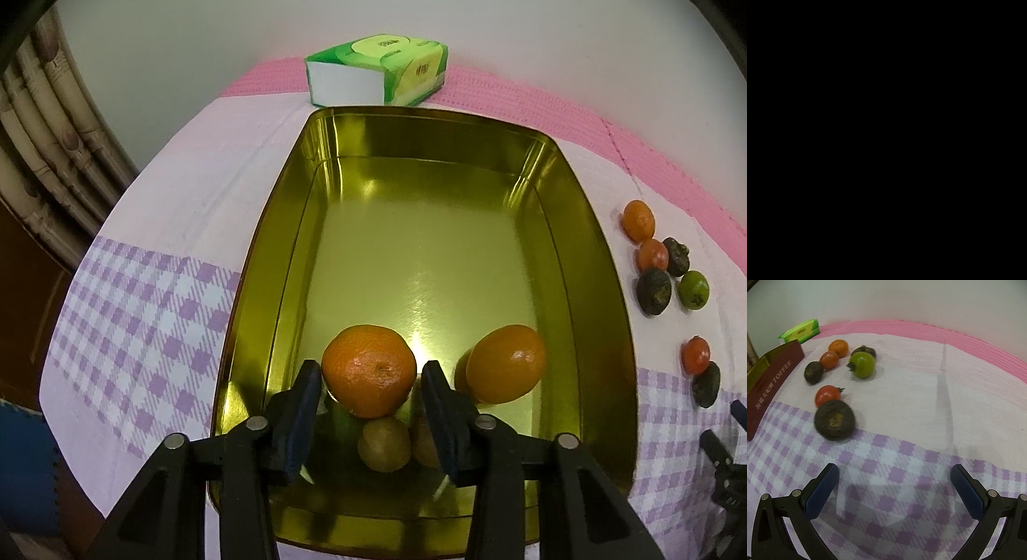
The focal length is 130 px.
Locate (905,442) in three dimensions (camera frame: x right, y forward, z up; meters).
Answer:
(0.018, 0.124, -0.022)

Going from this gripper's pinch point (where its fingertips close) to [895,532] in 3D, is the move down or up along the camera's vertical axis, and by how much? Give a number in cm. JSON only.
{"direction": "down", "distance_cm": 4.9}

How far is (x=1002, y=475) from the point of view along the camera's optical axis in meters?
0.095

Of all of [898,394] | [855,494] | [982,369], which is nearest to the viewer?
[855,494]

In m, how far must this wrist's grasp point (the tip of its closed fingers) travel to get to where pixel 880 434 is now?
0.032

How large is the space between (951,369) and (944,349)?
0.243ft

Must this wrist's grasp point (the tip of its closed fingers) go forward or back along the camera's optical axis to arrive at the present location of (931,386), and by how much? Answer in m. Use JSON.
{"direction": "forward", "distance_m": 0.038}

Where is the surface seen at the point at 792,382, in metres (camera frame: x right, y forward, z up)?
(-0.173, 0.192, 0.070)

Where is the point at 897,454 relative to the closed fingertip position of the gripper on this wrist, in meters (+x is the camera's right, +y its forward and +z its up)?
(0.001, -0.009, 0.010)

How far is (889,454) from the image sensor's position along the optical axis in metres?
0.119

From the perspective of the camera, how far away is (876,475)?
4.27 inches

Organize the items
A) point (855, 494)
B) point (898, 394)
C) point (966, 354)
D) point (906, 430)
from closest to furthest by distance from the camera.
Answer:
point (855, 494) < point (906, 430) < point (898, 394) < point (966, 354)

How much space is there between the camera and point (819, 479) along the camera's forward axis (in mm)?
79

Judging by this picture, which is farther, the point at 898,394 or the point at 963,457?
the point at 898,394

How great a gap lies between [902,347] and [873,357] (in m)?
0.075

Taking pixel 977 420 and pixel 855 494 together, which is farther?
pixel 977 420

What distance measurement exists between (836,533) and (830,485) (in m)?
0.049

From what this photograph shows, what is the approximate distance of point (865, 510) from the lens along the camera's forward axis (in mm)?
92

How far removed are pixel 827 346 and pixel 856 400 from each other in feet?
0.683

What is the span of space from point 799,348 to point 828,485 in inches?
11.79

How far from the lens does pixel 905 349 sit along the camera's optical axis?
223mm

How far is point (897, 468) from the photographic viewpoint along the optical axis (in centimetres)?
11.1

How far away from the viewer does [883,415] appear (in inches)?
5.61

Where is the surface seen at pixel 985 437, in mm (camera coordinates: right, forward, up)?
(112, 121, -19)

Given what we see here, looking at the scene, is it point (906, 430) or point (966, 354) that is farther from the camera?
point (966, 354)

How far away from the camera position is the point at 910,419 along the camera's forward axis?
13.8 cm
